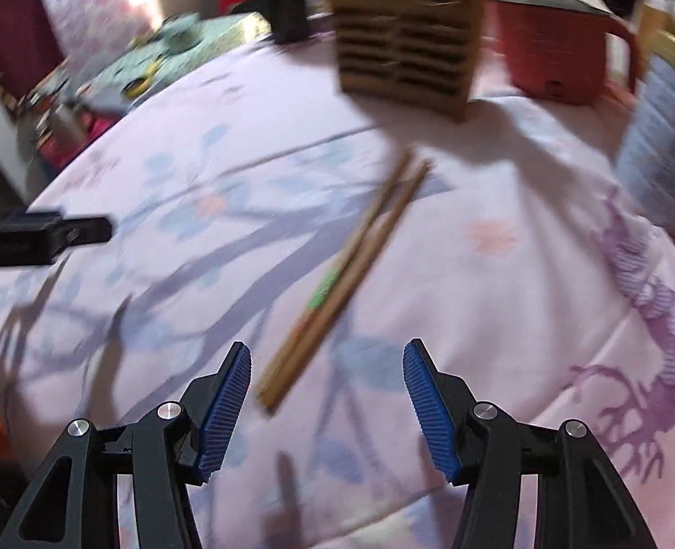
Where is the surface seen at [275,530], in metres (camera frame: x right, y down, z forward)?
(-0.027, 0.116, 0.111)

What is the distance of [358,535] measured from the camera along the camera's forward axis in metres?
0.110

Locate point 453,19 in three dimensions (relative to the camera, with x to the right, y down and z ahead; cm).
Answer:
(9.8, -20.8, 19.4)

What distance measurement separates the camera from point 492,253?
0.189m

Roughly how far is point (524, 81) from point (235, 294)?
40.0cm

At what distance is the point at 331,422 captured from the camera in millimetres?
142

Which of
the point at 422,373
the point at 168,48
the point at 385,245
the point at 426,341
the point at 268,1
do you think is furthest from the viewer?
the point at 168,48

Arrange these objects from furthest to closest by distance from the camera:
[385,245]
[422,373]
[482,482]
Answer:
[385,245] → [422,373] → [482,482]

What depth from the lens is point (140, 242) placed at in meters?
0.213

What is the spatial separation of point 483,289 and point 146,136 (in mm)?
370

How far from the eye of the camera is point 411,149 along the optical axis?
0.822ft

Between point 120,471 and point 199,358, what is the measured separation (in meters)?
0.104

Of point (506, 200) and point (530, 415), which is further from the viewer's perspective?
point (506, 200)

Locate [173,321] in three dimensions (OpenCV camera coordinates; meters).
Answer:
(-0.097, 0.029, 0.175)

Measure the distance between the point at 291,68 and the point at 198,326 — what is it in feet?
1.199

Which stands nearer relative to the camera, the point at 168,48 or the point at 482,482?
the point at 482,482

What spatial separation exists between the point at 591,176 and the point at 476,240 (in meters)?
0.170

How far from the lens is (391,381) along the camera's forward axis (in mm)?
152

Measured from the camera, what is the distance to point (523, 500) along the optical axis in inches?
4.29

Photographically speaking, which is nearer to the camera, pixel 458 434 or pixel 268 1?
pixel 458 434

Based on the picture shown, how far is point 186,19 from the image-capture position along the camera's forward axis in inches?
44.79

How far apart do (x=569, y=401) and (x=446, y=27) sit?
0.287 metres

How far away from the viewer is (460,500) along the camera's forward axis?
0.377 ft
